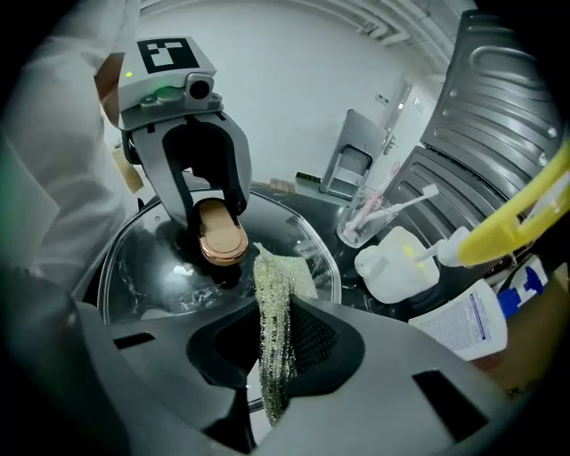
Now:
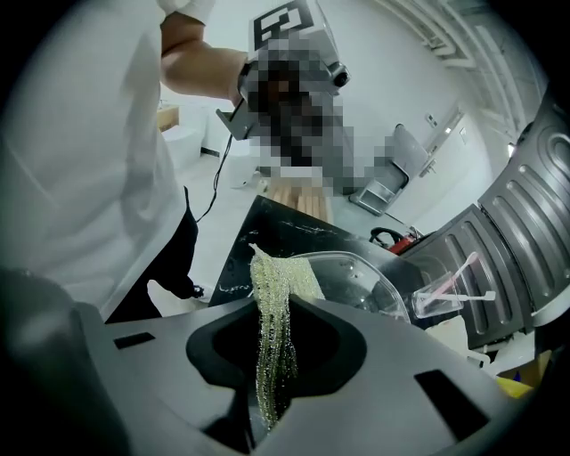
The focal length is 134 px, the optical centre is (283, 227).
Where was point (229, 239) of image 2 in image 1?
hidden
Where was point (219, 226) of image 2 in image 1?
hidden
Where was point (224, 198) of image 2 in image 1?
hidden
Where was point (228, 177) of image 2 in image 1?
hidden
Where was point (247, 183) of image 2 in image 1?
hidden
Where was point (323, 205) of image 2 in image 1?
hidden
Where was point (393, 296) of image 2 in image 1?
[297, 220]
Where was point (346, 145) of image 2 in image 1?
moved
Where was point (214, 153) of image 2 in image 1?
hidden
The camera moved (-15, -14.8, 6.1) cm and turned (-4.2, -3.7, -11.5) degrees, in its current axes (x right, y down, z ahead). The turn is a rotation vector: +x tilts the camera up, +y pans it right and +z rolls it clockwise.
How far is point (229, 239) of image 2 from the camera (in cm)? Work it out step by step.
Match in image 1: hidden, so can't triangulate
Depth by eye ≈ 107.0 cm
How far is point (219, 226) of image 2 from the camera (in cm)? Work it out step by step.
Match in image 1: hidden, so can't triangulate
Depth by eye ≈ 110.3 cm
